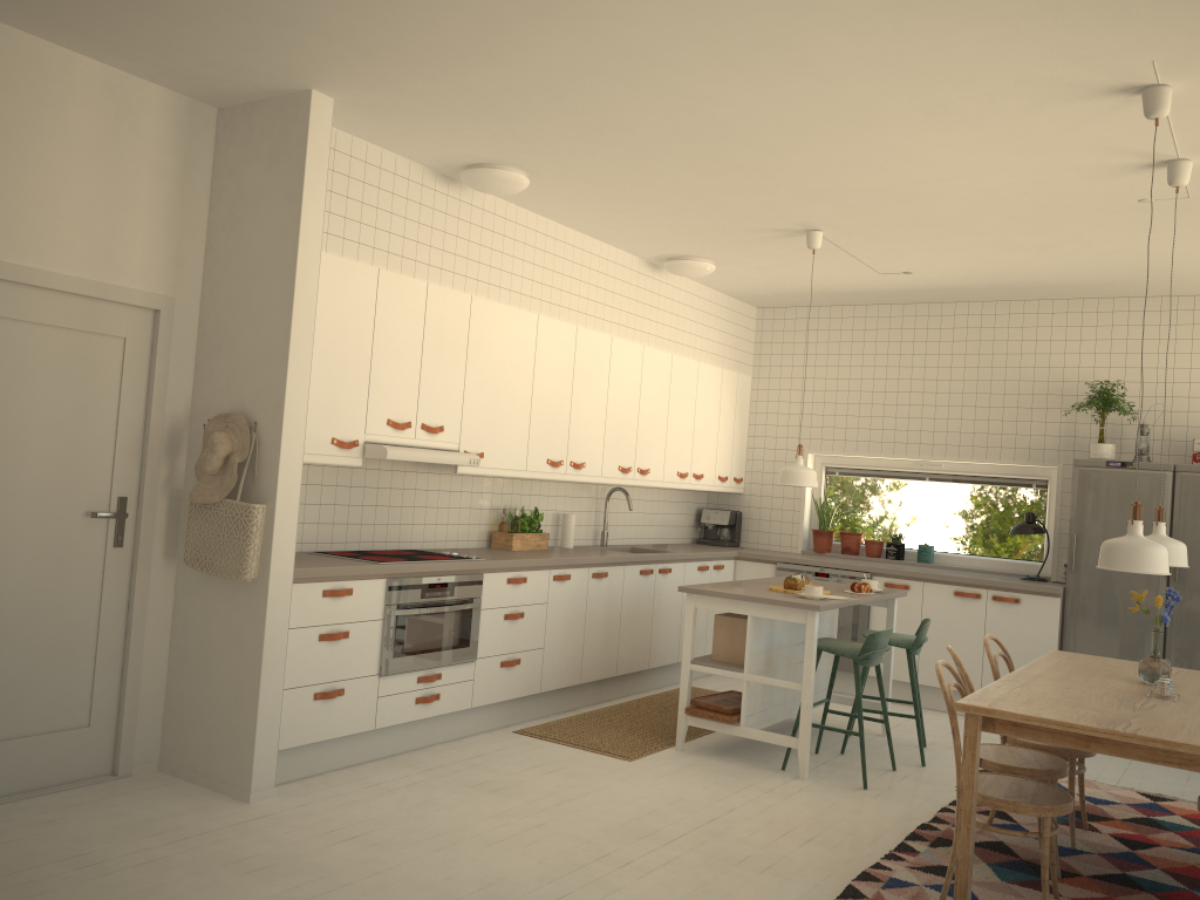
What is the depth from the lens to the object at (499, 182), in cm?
524.7
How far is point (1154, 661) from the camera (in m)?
4.03
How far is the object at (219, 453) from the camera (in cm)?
431.0
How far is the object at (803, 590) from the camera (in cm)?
567.5
